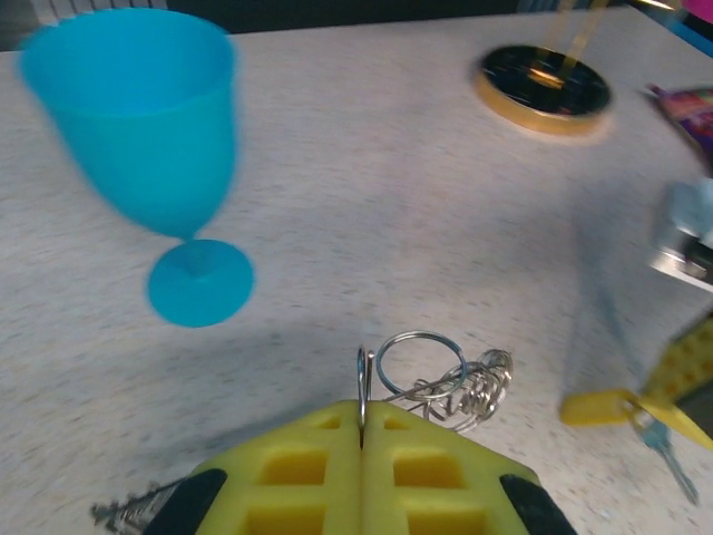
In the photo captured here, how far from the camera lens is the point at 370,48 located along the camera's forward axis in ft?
1.75

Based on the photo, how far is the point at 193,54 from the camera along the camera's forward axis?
203mm

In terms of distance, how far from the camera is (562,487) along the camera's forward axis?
0.826 feet

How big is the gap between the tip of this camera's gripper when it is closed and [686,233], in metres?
0.15

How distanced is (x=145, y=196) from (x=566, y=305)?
297 mm

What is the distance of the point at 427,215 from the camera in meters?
0.37

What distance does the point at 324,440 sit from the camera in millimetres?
73

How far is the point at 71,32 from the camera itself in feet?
0.61

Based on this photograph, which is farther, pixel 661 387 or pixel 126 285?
pixel 126 285

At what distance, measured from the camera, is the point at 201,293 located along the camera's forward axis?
301mm

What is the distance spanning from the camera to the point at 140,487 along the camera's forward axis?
0.23 meters

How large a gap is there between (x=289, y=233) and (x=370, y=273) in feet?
0.24

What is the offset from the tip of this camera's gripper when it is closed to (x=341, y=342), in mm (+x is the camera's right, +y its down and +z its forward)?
(-11, 17, 200)

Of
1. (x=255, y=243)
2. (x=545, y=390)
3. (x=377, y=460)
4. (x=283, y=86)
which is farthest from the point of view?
(x=283, y=86)

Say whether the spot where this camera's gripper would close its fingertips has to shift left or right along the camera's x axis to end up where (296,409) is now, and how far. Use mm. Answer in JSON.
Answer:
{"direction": "left", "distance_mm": 37}

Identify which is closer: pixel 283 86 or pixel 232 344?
pixel 232 344

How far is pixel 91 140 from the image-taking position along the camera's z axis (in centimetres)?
16.4

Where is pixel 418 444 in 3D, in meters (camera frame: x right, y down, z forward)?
(0.010, 0.029, 0.072)

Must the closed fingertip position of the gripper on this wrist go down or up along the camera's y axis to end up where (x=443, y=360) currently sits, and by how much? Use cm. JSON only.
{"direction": "down", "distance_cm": 2.9}

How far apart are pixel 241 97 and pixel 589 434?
42.4cm

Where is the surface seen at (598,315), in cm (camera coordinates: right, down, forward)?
(18.5, 3.7, 32.8)

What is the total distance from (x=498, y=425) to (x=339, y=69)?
1.345ft

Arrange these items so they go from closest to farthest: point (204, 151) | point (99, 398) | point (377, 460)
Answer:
point (377, 460) < point (204, 151) < point (99, 398)

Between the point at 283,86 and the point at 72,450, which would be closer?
the point at 72,450

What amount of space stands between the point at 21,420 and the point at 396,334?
0.23 m

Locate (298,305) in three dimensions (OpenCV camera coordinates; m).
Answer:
(-0.041, 0.027, 0.306)

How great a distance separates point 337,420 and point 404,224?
0.29 m
